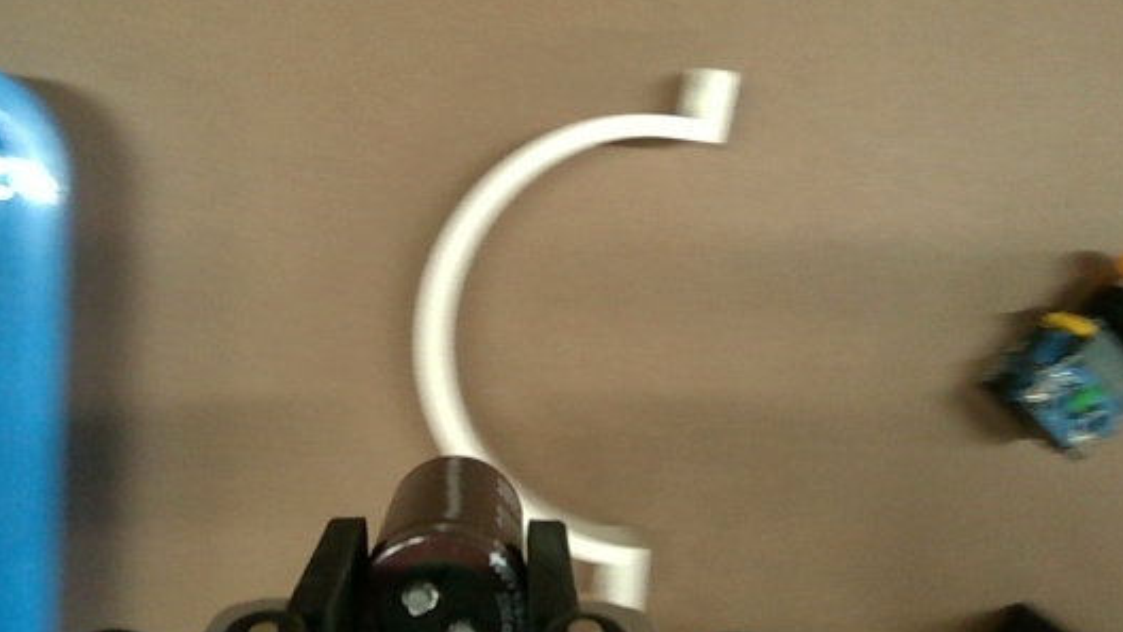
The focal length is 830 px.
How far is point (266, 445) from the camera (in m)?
0.30
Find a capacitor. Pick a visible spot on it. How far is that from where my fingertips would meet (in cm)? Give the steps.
Where the fingertips would meet: at (444, 597), depth ≈ 16.4 cm
Capacitor: at (443, 537), depth ≈ 13.9 cm
Ahead = object depth - fingertip depth = 13.9 - 16.4 = -2.5 cm
Right of the fingertips ≈ 0.2 cm
Down from the fingertips ≈ -2.0 cm
Straight-line distance = √(ahead² + right² + down²) = √((-2.5)² + 0.2² + (-2.0)²) = 3.2 cm
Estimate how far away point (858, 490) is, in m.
0.32
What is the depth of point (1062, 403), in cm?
29.8
